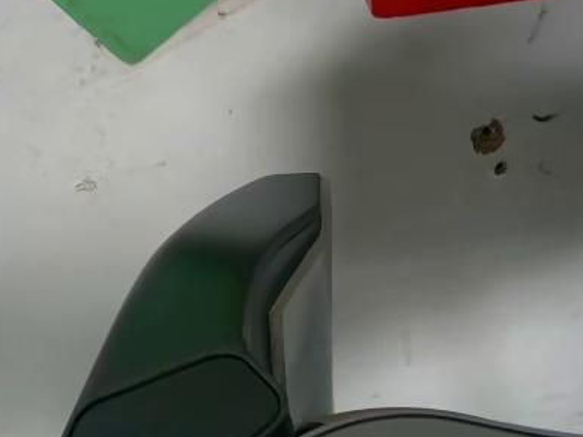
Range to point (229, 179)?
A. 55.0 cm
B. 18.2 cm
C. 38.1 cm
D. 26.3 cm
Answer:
B.
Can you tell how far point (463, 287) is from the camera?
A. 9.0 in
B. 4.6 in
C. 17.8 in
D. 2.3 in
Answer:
A.
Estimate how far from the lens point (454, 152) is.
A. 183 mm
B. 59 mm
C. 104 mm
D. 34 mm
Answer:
A.
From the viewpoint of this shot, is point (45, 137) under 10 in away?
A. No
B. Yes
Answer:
B.
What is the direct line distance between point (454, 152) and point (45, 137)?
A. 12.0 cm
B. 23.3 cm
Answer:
A.
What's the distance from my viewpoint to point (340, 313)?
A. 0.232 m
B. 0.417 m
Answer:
A.
